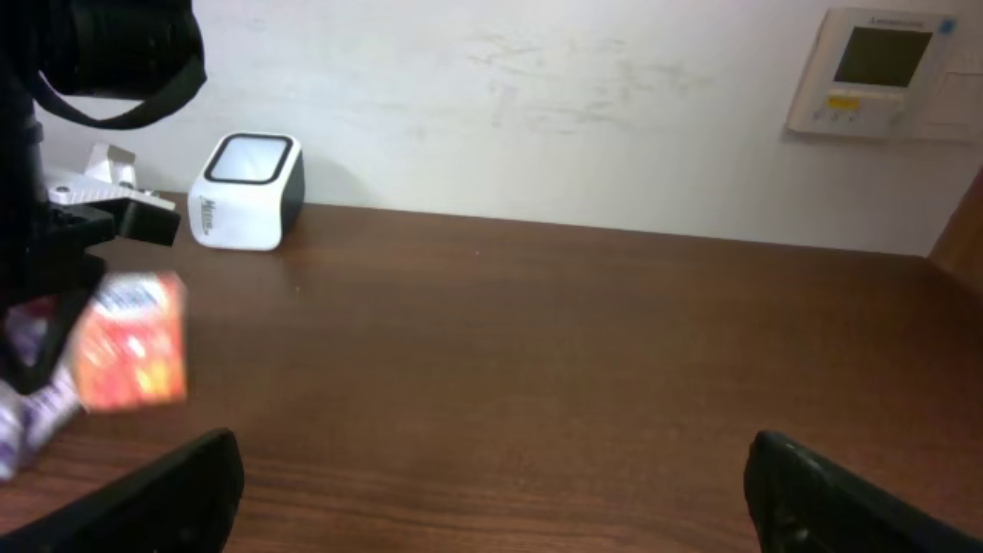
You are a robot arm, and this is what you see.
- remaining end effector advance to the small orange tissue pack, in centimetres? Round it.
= 18
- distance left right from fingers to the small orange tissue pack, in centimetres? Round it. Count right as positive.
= -22
